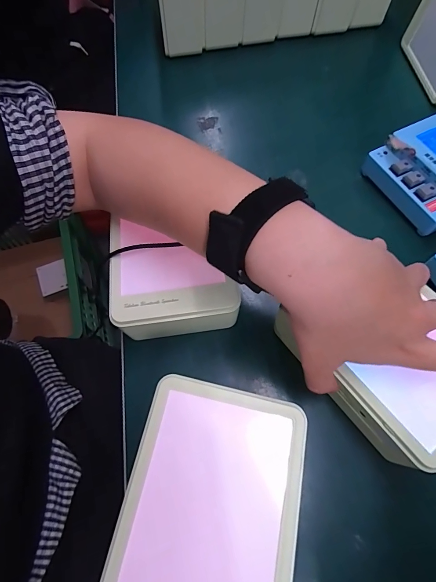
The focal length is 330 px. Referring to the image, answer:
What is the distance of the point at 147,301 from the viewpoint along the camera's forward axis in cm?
25.9

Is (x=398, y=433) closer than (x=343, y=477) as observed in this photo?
Yes

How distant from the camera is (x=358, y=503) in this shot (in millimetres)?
255

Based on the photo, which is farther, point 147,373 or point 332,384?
point 147,373

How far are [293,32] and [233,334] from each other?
46.0 centimetres

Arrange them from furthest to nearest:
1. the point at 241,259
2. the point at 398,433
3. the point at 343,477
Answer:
the point at 343,477 > the point at 398,433 > the point at 241,259

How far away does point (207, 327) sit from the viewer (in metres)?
0.298

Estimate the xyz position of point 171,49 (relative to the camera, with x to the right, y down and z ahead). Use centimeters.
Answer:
(-6.7, -34.4, 44.0)

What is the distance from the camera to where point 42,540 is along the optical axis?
0.329m

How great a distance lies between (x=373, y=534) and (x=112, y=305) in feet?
0.803

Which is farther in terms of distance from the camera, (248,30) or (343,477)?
(248,30)

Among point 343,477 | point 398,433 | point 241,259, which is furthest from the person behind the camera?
point 343,477

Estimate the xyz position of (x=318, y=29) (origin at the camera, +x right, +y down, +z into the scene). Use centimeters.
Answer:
(14.9, -38.8, 46.4)

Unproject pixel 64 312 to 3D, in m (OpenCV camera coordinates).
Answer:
(-0.436, 0.057, 0.930)

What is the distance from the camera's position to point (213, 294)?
26.1cm

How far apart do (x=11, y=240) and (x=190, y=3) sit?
847 millimetres

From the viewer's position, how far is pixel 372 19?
0.462 m

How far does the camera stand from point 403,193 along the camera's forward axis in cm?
33.4

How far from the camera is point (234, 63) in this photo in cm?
47.6

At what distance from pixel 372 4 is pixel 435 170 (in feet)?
1.048

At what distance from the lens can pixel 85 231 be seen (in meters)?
0.987

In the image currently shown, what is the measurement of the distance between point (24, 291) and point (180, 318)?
83.0 centimetres

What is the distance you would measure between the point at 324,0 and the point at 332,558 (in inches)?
24.11
